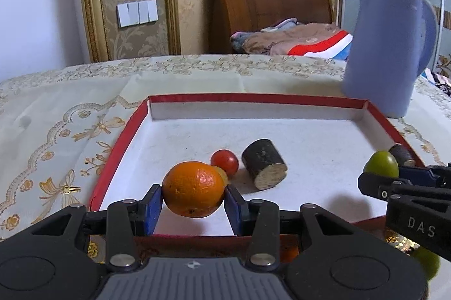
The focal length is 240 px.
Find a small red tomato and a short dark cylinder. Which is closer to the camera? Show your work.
Small red tomato: pixel (224, 161), depth ≈ 21.6 cm
Short dark cylinder: pixel (264, 168), depth ≈ 19.3 cm
Comparison: 19.3 < 21.6
Closer to the camera: short dark cylinder
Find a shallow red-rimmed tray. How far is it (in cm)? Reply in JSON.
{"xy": [119, 150], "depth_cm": 22.4}
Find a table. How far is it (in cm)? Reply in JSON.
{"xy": [35, 124], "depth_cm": 33.0}
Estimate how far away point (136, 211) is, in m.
0.103
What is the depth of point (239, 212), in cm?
10.5
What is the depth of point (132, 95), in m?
0.378
